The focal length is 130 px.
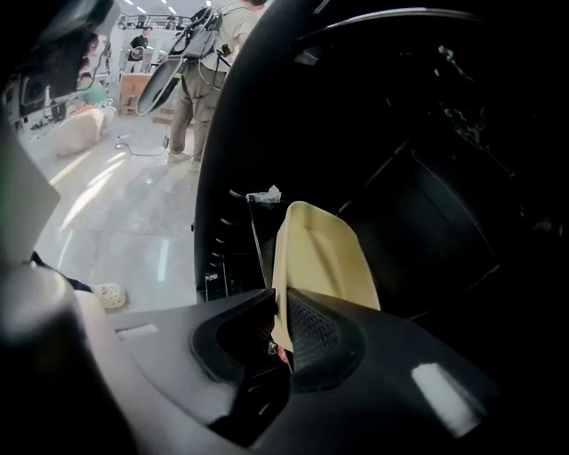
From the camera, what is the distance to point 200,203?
0.189 metres

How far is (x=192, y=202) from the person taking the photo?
2.949 ft

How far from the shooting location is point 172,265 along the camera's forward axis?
56.1cm

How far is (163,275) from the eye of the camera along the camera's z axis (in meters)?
0.508

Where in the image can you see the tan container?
[320, 253]

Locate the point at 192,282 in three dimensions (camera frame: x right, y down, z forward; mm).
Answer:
(-459, 292, 563)

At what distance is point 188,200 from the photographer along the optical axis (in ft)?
2.930

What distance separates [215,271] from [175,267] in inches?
15.56

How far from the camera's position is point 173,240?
0.650 m

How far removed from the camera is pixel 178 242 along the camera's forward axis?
0.658 m

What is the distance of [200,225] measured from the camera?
0.729ft

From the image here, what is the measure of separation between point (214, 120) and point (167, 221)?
36.18 inches

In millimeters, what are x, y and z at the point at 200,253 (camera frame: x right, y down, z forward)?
(-202, 72, 289)

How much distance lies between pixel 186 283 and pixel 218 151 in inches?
27.08
